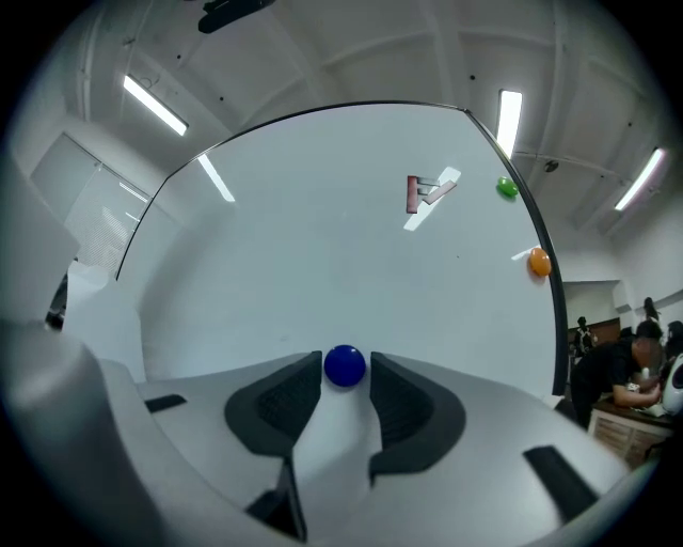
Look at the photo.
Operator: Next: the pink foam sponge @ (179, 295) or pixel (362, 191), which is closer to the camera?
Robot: no pink foam sponge in view
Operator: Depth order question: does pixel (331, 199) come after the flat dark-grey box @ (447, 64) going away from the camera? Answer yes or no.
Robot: no flat dark-grey box in this image
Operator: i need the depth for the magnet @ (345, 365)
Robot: 11.4 centimetres
